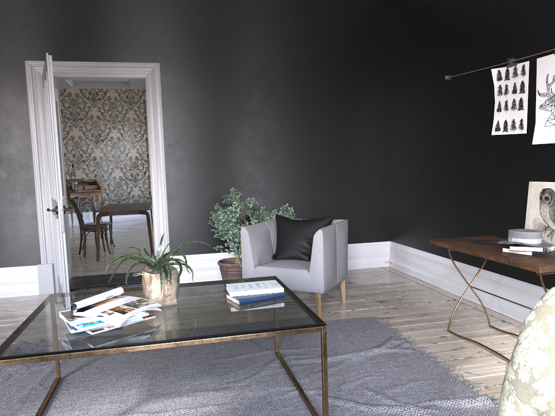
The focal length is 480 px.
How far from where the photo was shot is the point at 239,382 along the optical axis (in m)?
2.93

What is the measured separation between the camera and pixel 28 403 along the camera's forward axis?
2.75m

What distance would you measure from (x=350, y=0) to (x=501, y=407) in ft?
18.0

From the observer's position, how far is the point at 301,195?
5920 mm

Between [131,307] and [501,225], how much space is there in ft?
10.6

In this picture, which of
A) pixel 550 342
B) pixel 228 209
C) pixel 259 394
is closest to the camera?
pixel 550 342

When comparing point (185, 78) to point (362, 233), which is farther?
point (362, 233)

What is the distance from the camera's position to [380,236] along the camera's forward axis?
6.21 metres

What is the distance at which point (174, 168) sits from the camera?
5.56m

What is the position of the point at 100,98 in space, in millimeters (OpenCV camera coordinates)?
(-4797, -3221, 13026)

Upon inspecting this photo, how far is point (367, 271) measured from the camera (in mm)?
5973

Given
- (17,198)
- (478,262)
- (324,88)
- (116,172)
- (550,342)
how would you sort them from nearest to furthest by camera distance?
(550,342), (478,262), (17,198), (324,88), (116,172)

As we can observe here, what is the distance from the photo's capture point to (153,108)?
5442 mm

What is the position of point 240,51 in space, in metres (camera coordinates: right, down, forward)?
(-0.43, -1.94, 5.60)

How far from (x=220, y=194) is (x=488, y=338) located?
3.31m

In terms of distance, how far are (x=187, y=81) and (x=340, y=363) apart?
12.2 feet

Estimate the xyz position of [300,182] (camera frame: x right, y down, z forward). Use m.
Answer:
(0.28, -0.43, 5.90)

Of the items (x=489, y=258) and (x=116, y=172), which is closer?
(x=489, y=258)

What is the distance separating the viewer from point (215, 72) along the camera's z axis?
5561 millimetres

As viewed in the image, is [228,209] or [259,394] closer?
[259,394]

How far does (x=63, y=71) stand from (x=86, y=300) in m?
3.79

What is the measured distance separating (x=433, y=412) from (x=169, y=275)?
1.53m

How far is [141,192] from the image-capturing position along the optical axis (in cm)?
1407
